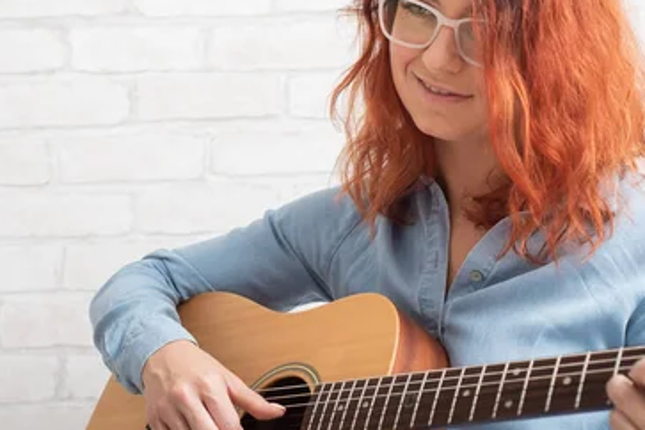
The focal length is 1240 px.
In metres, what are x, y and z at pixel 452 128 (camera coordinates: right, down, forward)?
(0.16, -0.10, 1.51)

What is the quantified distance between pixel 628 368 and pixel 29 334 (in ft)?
4.19

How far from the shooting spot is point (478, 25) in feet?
4.68

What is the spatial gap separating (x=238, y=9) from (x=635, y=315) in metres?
0.98

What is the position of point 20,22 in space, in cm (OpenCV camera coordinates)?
(-53, -34, 216)

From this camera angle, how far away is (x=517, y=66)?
4.71 feet

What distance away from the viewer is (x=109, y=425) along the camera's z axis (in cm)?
169

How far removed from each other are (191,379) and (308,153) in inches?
26.7

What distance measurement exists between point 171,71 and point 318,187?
0.32 m

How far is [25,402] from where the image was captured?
2095mm

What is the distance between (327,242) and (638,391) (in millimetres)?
741

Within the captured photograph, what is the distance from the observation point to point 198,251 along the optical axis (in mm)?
1830

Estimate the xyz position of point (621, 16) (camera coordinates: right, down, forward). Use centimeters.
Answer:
(36, -24, 152)

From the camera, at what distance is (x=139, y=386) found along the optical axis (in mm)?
1629

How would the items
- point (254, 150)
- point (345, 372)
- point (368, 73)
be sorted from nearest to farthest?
point (345, 372) → point (368, 73) → point (254, 150)

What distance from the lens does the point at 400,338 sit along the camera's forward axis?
1.40 m

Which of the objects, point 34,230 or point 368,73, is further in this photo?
point 34,230

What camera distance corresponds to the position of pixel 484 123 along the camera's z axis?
4.96 feet

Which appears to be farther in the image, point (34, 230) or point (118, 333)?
point (34, 230)

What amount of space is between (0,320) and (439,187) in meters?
0.90

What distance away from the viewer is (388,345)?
140cm

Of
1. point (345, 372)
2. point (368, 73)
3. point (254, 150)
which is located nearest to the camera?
point (345, 372)
